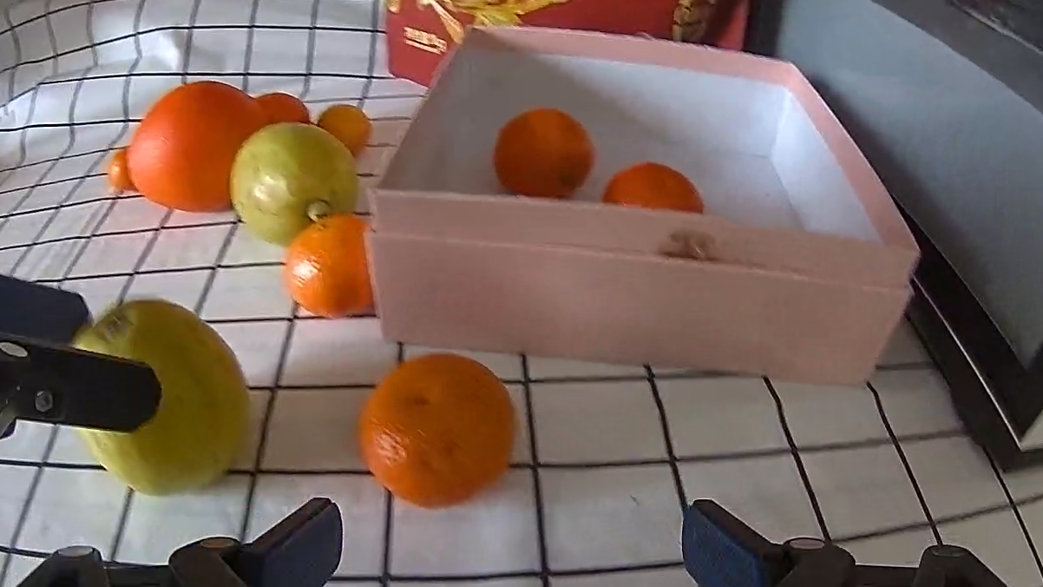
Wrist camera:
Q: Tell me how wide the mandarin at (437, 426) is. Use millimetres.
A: about 46 mm
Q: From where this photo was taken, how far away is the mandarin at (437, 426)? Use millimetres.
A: about 181 mm
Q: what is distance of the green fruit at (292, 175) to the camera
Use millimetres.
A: about 258 mm
